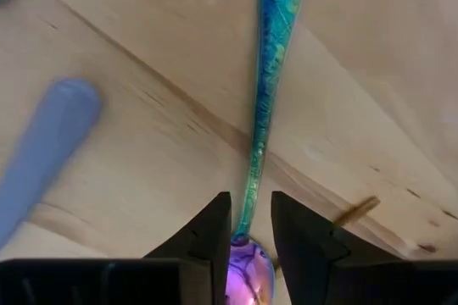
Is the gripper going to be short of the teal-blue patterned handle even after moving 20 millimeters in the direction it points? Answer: no
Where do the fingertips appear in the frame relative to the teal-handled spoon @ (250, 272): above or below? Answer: above
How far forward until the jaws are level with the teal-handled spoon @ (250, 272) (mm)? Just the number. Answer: 8
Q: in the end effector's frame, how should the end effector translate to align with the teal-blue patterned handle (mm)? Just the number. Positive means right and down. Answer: [+7, -63]
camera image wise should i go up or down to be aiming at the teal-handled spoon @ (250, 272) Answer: down
